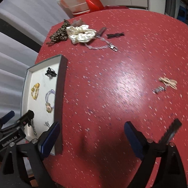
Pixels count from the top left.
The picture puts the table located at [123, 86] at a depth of 19cm.
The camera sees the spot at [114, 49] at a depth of 21cm.
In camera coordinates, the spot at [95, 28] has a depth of 26cm.
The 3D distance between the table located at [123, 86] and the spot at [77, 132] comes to 16cm.
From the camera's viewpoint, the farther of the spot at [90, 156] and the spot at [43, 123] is the spot at [43, 123].
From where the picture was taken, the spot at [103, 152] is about 17cm away.
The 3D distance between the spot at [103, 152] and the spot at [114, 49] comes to 26cm.
